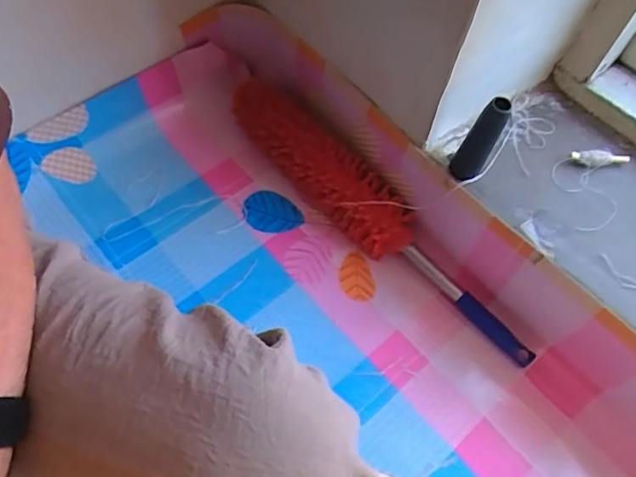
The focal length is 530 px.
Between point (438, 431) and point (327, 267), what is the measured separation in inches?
10.19

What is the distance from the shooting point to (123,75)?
75.6cm

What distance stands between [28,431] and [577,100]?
66.1 centimetres

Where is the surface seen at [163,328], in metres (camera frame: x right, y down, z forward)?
(-0.073, 0.042, 0.250)

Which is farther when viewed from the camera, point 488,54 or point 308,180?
point 308,180

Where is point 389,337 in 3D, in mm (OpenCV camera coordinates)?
(92, 128, 687)

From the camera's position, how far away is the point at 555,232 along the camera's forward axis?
59.7 centimetres

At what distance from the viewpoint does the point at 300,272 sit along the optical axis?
0.756 meters

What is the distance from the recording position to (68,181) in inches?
30.78

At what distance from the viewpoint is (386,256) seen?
737mm

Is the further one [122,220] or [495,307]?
[122,220]

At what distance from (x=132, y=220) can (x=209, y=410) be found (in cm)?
60.4

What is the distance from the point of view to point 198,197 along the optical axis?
2.581 ft

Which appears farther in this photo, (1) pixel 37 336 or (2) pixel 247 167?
(2) pixel 247 167

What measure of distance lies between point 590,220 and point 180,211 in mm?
537

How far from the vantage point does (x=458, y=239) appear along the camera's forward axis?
67.5 centimetres

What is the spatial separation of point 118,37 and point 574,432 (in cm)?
77.4

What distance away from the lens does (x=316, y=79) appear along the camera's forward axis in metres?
0.810

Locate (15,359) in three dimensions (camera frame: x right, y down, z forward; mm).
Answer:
(-138, 55, 244)

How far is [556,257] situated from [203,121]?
1.805 ft

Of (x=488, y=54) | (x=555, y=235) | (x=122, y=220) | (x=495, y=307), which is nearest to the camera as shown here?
(x=488, y=54)

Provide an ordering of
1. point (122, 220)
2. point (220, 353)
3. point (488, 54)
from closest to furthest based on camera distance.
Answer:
point (220, 353) < point (488, 54) < point (122, 220)

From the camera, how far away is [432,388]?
2.170ft
